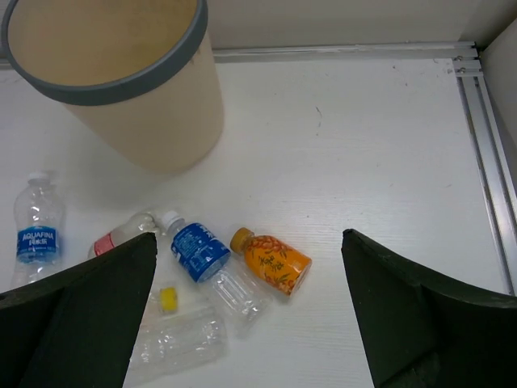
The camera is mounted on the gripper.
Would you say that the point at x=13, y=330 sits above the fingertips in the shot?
no

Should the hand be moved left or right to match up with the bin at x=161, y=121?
left

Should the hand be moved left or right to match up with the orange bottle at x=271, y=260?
right

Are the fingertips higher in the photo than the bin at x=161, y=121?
no

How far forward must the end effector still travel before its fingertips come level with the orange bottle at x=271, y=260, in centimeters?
approximately 13.4 cm

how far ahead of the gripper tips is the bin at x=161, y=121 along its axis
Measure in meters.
approximately 0.261 m

